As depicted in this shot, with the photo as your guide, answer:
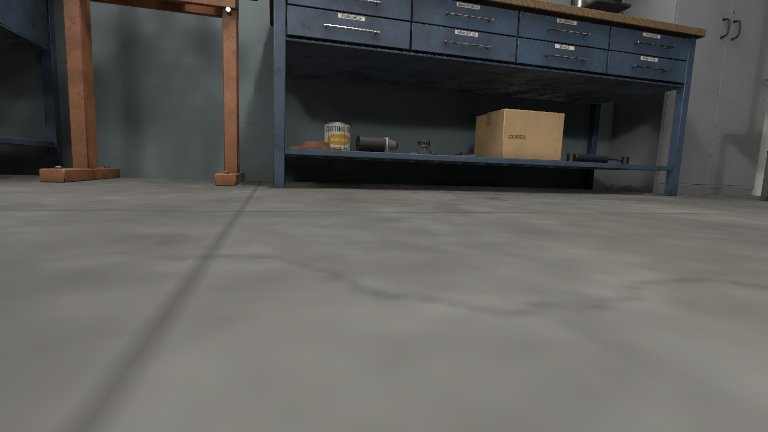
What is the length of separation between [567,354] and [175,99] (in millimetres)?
2306

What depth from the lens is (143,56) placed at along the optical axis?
2.00 meters

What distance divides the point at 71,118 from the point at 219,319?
1.91m

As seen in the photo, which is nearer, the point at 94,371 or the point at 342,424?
the point at 342,424

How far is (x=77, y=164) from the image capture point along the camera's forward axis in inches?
65.83

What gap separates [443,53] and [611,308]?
1638 mm

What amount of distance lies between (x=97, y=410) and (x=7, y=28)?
6.965ft

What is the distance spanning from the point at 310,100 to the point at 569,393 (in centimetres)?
225.6

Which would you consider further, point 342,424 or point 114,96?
point 114,96

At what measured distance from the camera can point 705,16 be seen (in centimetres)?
244.9

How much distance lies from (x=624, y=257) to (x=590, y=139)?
2590 millimetres

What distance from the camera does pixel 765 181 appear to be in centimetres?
202.2

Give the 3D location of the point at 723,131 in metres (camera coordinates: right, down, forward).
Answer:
(2.246, -0.559, 2.608)

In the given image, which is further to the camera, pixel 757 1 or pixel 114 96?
pixel 757 1

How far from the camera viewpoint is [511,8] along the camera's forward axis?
1796mm

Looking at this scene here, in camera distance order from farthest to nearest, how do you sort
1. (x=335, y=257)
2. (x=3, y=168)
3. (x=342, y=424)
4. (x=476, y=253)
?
(x=3, y=168) → (x=476, y=253) → (x=335, y=257) → (x=342, y=424)

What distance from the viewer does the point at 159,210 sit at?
766 mm

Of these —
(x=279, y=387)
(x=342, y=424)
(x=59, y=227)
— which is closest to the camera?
(x=342, y=424)

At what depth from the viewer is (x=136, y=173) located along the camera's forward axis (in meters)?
2.06

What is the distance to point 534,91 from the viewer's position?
2.37 meters

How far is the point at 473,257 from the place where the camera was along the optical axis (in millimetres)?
449

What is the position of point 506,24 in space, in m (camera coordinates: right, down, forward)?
(0.556, -0.869, 1.790)

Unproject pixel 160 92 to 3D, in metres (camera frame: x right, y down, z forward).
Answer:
(-1.158, -0.640, 2.044)
